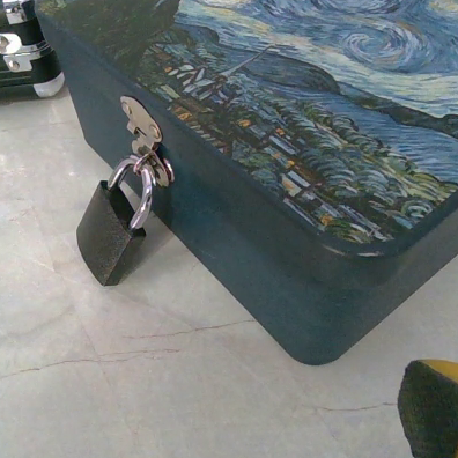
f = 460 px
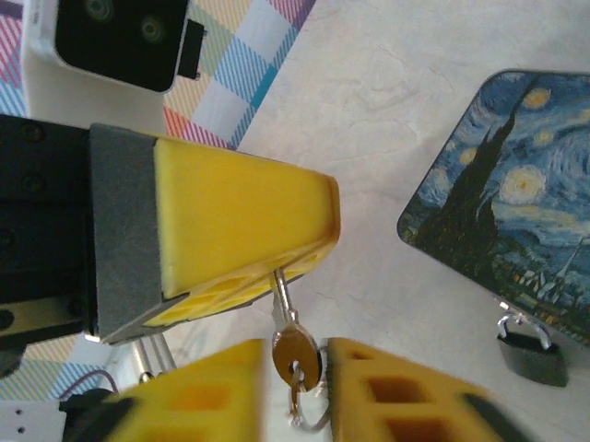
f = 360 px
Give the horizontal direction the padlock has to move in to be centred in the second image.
Left

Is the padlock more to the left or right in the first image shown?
Left

